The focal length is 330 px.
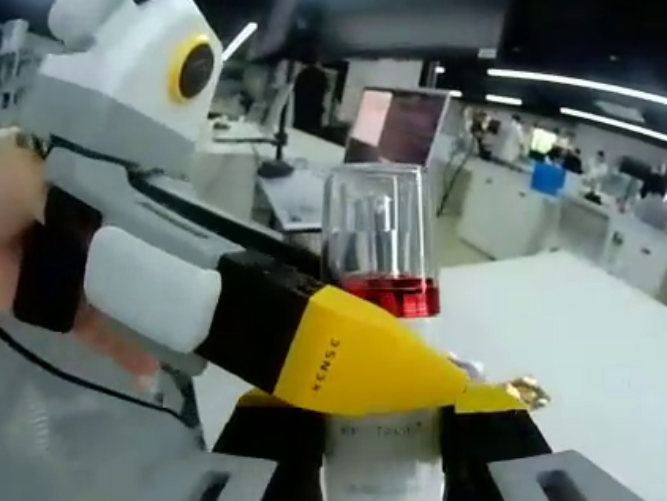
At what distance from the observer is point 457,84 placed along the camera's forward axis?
16.205ft

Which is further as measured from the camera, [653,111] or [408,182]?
[653,111]

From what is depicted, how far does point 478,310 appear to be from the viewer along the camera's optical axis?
1.945 feet

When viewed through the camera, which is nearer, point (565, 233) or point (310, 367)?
point (310, 367)

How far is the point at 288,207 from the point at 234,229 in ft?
1.551

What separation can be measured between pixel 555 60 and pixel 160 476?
5.266 metres

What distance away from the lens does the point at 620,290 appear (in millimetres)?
744

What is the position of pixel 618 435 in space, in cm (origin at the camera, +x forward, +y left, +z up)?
(28.2, -37.6, -27.0)

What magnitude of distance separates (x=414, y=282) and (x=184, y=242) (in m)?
0.065

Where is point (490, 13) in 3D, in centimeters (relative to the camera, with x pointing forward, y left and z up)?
(36.2, -21.8, 35.1)

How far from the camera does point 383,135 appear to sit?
2.343 feet

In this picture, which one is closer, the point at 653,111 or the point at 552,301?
the point at 552,301

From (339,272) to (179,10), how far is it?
0.352ft

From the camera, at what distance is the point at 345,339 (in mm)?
73

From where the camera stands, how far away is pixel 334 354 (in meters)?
0.073

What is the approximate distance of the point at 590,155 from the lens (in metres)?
4.320

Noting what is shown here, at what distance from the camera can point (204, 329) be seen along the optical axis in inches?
2.84
